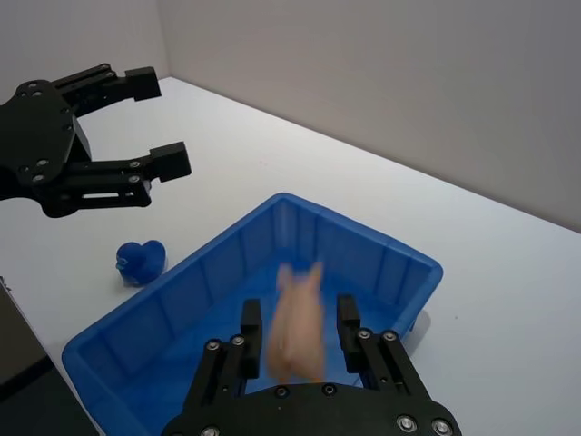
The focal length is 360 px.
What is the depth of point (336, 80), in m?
0.572
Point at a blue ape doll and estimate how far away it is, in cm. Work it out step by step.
Pixel: (142, 261)
Edge pixels: (116, 266), (165, 261)
Apparent span = √((165 − 116)² + (266 − 261)²) = 49 px
Physical span ≈ 4.7 cm
Depth = focal length × physical span / apparent span = 360 × 4.7 / 49 = 34.5 cm
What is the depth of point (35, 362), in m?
0.925
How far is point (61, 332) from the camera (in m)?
0.331
